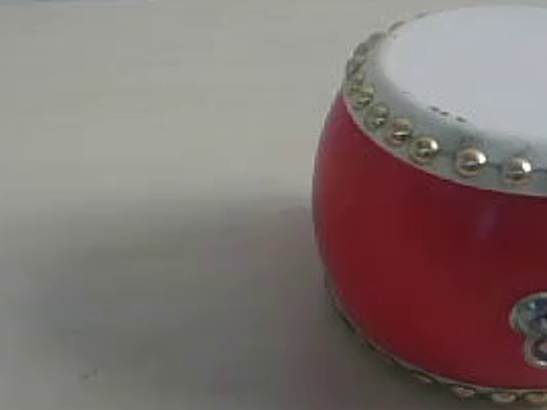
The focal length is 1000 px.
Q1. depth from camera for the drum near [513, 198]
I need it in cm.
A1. 30.6 cm

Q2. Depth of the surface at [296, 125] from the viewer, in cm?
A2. 51.4 cm

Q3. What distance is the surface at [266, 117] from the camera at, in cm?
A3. 51.9 cm

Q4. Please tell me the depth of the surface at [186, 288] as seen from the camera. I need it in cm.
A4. 40.4 cm

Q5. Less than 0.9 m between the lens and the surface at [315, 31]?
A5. yes

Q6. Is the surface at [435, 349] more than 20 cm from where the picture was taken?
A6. yes

